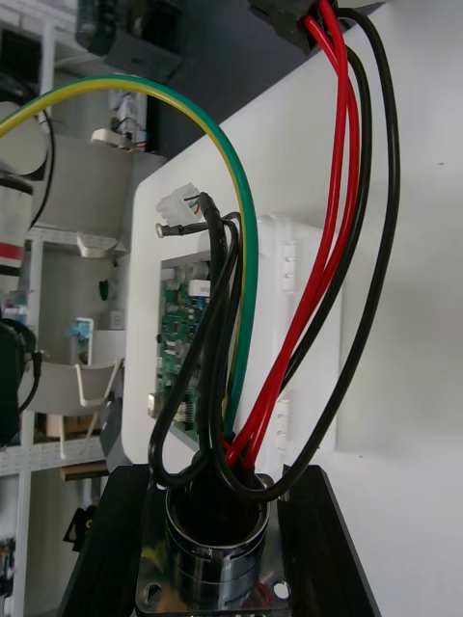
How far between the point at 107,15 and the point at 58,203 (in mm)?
1593

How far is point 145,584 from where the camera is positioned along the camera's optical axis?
0.074 meters

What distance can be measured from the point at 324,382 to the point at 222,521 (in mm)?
329

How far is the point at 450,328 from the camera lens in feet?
1.001

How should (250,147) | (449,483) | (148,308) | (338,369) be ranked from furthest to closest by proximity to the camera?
(148,308), (250,147), (338,369), (449,483)

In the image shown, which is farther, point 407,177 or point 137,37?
point 137,37

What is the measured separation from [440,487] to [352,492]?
9.3 cm

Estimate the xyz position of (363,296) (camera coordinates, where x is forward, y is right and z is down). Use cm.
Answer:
(37.9, 13.5, -1.1)

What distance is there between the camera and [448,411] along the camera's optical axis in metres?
0.302

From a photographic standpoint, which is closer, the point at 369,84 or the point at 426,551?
the point at 426,551

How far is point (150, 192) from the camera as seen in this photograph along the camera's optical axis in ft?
3.045

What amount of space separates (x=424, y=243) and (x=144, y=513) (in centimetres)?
32.5

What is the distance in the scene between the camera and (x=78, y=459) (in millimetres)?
2244

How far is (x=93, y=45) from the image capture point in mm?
2442

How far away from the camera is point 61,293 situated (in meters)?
2.713

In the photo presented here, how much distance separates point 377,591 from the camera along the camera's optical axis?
342 millimetres

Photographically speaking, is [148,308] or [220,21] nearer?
[148,308]

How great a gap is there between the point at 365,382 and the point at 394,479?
89 millimetres

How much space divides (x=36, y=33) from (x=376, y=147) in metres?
3.159

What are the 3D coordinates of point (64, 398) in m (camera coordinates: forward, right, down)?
(1.815, -0.791, 0.443)

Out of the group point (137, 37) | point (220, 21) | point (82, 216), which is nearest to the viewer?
point (82, 216)

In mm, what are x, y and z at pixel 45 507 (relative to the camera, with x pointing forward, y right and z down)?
(2459, -1198, 1321)

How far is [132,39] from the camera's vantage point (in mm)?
2475
